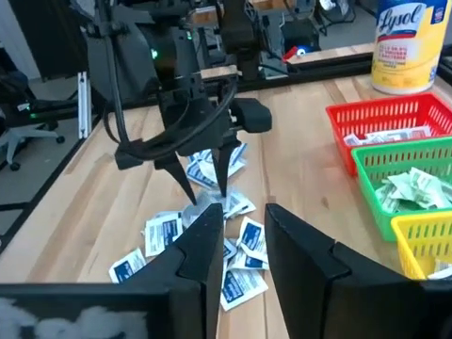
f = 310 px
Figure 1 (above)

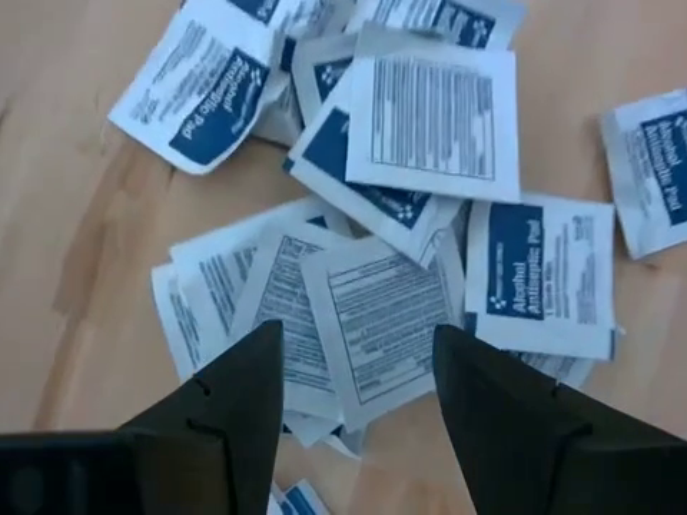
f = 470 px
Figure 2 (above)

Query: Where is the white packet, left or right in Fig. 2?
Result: right
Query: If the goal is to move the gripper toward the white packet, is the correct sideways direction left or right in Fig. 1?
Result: left
